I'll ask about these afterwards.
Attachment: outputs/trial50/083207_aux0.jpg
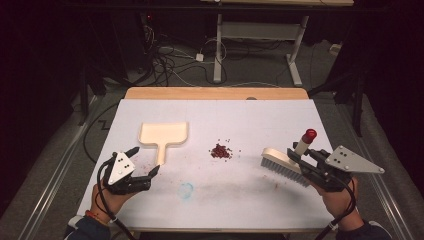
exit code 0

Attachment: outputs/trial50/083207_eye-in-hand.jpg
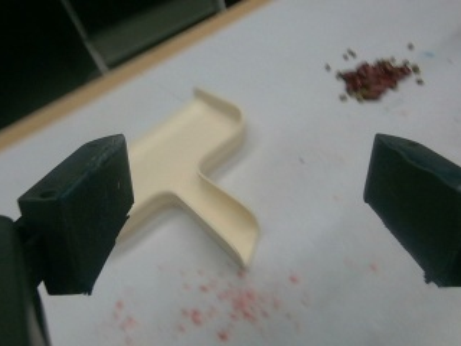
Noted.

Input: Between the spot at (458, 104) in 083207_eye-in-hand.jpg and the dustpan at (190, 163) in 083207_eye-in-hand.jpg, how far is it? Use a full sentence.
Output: The vector from the dustpan at (190, 163) in 083207_eye-in-hand.jpg to the spot at (458, 104) in 083207_eye-in-hand.jpg has a length of 22.6 cm.
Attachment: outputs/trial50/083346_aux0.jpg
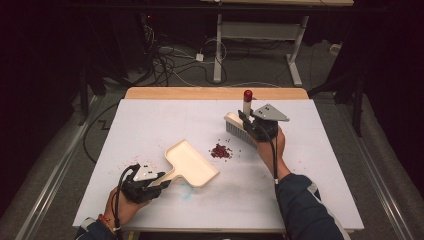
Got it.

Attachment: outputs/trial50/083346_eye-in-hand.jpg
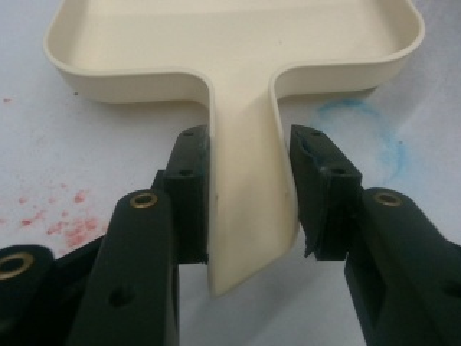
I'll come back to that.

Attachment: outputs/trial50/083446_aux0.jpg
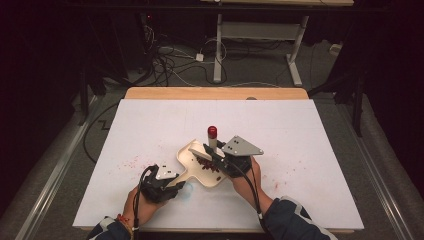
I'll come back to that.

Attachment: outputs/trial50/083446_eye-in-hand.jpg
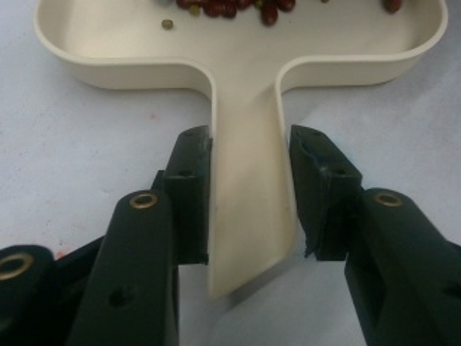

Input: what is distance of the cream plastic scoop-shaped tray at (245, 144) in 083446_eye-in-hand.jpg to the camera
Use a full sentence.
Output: Measured from the camera, the cream plastic scoop-shaped tray at (245, 144) in 083446_eye-in-hand.jpg is 11.7 cm away.
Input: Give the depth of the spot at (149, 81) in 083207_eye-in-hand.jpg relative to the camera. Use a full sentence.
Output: Seen from the camera, the spot at (149, 81) in 083207_eye-in-hand.jpg lies at a depth of 40.0 cm.
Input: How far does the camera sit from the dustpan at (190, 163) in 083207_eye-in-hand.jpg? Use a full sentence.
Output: From where the picture was taken, the dustpan at (190, 163) in 083207_eye-in-hand.jpg is about 27.6 cm away.
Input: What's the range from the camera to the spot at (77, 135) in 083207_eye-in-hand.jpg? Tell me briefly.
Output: The spot at (77, 135) in 083207_eye-in-hand.jpg sits 34.9 cm from the camera.
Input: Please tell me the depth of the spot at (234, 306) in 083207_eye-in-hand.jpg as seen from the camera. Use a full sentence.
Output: From the lens, the spot at (234, 306) in 083207_eye-in-hand.jpg is about 18.3 cm away.
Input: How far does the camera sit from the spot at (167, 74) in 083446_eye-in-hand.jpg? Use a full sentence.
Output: Judging by eye, the spot at (167, 74) in 083446_eye-in-hand.jpg is 11.8 cm from the camera.
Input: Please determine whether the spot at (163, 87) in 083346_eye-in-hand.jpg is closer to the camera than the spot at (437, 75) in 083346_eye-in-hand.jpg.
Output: yes
